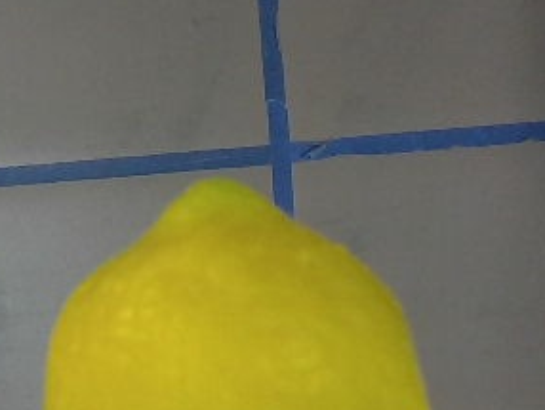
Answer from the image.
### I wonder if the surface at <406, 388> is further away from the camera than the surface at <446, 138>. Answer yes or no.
no

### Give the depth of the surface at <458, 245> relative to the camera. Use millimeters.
462 mm

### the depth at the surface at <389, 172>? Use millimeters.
455 mm

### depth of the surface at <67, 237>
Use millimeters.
450 mm

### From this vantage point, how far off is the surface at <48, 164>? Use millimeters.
445 mm

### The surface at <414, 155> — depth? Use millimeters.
455 mm

